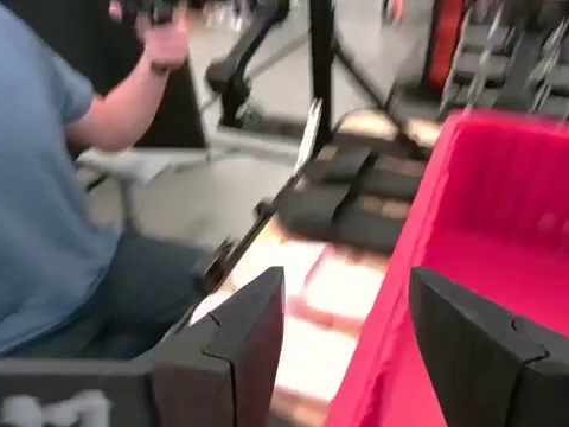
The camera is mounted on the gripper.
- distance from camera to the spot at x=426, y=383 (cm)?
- 42.9 cm.
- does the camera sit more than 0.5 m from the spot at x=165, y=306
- Yes.
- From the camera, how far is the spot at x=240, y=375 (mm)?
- 63 mm.
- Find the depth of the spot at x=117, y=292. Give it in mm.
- 821 mm.
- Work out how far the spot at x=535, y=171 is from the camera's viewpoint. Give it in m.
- 0.512 m.
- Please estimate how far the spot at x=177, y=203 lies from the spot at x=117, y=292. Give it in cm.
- 126.6 cm.
